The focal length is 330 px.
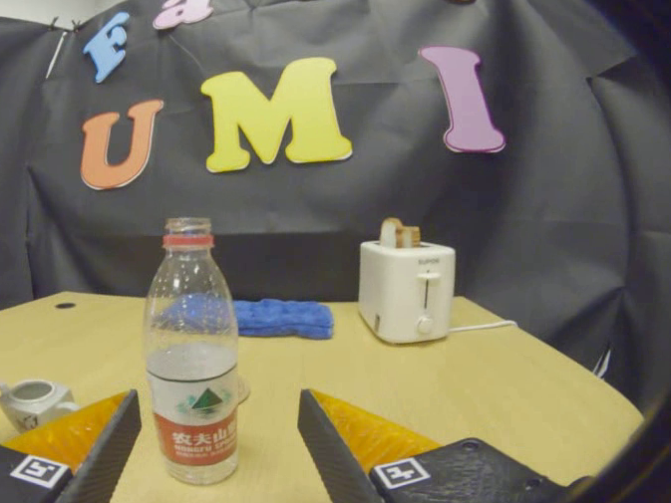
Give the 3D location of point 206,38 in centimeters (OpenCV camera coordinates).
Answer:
(-31.1, -73.8, 70.7)

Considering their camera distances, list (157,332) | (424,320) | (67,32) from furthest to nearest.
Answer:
(67,32)
(424,320)
(157,332)

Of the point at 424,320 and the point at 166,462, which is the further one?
the point at 424,320

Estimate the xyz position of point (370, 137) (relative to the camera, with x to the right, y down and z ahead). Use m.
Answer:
(0.093, -0.281, 0.677)

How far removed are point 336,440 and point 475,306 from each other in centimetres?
69.0

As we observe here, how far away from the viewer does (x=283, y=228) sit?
703mm

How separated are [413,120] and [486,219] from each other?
0.290m

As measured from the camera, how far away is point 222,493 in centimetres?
16.8

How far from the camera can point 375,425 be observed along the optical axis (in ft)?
0.363

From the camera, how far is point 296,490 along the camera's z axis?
18.5 cm

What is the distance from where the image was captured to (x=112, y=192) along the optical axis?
0.727 metres

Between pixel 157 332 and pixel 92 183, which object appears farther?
pixel 92 183

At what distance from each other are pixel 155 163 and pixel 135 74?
41.8 cm

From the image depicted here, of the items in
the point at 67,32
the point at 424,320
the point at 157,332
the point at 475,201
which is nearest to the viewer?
the point at 157,332

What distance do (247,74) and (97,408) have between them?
2.827 feet

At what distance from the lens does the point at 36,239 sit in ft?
2.461

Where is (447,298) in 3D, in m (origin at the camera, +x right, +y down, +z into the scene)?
(0.187, 0.082, 0.496)

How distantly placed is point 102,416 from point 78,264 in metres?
0.974

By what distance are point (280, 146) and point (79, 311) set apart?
66.2 cm

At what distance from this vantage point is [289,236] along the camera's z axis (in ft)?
2.315

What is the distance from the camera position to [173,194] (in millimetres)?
715

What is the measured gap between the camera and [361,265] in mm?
681

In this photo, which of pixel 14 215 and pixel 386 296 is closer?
pixel 386 296
